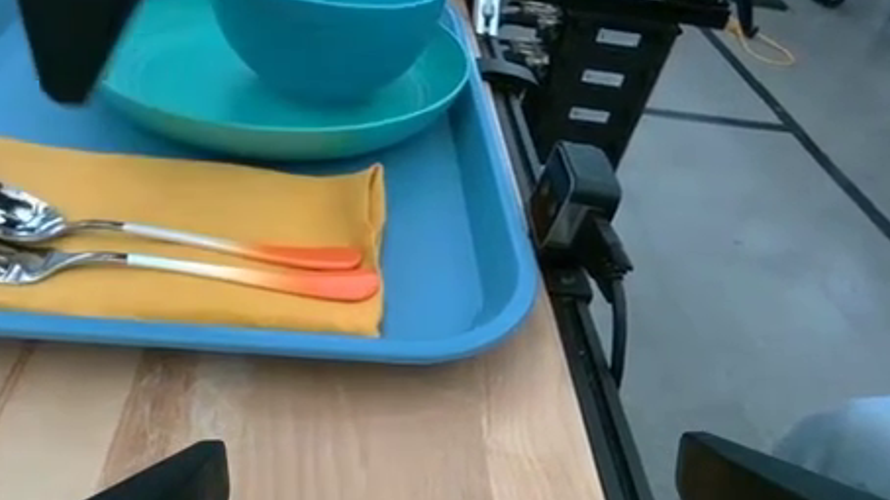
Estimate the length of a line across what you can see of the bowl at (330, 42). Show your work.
True size ≈ 11.7 cm
Opposite edges: (232, 45), (426, 45)
Apparent size = 426 − 232 = 194 px
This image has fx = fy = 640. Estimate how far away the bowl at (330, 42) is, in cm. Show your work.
Depth = focal length × true size ÷ apparent size = 640 × 11.7 ÷ 194 = 38.6 cm
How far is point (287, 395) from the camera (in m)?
0.262
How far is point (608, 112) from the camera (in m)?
0.738
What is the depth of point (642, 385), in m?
1.573
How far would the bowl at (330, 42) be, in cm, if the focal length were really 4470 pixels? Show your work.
Depth = focal length × true size ÷ apparent size = 4470 × 11.7 ÷ 194 = 269.6 cm
